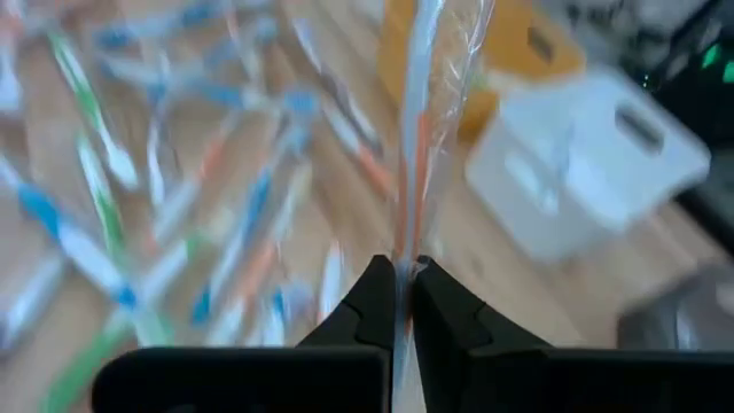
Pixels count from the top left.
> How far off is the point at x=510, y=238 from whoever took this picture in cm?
33.6 cm
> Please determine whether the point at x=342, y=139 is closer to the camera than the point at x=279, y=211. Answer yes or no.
No
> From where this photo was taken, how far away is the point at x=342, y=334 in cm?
6.2 cm
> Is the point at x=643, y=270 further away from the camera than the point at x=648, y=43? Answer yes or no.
No
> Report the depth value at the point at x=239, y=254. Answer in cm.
25.2 cm
